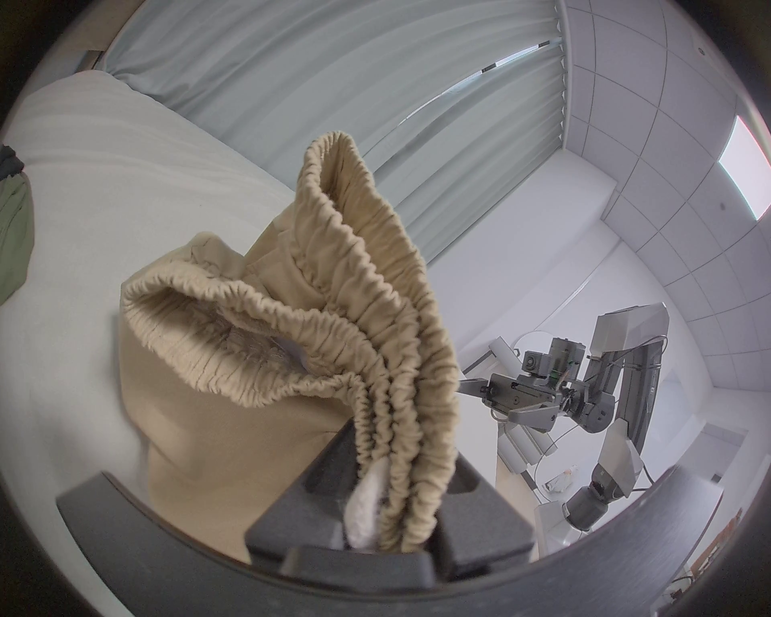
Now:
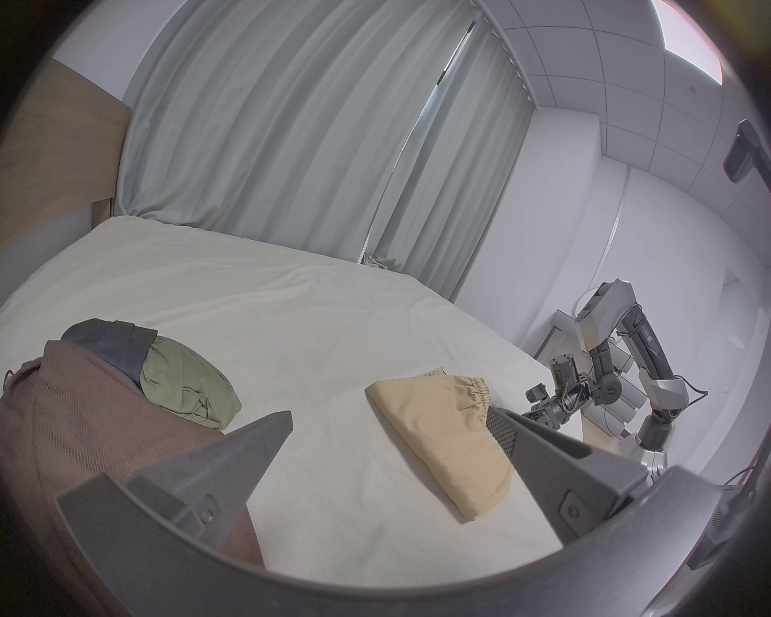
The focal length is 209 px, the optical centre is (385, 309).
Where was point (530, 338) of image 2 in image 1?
[464, 354]
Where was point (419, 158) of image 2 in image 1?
[428, 128]
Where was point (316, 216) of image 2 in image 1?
[291, 136]
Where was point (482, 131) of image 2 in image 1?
[502, 138]
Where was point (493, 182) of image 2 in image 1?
[489, 192]
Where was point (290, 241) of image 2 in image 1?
[251, 152]
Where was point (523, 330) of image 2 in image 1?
[461, 343]
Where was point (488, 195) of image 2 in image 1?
[479, 201]
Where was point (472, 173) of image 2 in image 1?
[474, 172]
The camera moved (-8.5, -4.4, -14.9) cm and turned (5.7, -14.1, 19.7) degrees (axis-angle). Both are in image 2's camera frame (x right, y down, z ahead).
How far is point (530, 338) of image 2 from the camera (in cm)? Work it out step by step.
Same point in image 1: (464, 354)
Lens distortion: too large to triangulate
Depth: about 205.9 cm
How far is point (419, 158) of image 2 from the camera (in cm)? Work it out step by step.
Same point in image 1: (428, 128)
Lens distortion: too large to triangulate
Depth: about 124.0 cm
